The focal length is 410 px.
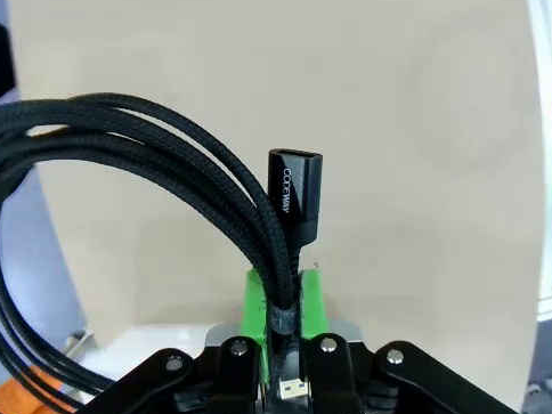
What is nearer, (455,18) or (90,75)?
(455,18)

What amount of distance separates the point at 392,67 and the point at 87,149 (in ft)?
1.105

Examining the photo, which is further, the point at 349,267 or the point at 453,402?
the point at 349,267

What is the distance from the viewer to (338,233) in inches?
17.40

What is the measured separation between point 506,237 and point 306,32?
0.315 m

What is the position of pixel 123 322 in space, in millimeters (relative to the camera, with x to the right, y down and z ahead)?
(-205, 156, 519)

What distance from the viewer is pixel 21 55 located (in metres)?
0.421

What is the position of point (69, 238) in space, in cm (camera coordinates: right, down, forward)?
(-26.8, 4.3, 49.0)

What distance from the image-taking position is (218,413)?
0.084 meters

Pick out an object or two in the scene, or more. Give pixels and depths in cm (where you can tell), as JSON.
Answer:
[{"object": "coiled black cable", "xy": [138, 156]}, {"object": "plug", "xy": [297, 196], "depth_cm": 13.1}]

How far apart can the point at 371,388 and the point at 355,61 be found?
34.6 centimetres

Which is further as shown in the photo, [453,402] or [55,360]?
[55,360]

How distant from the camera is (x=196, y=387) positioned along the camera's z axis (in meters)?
0.098

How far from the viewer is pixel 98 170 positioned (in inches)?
17.89

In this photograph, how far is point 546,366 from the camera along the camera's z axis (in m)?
1.512

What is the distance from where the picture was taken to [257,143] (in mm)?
422

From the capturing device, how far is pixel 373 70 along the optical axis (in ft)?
1.263

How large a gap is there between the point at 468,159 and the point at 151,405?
39.8cm
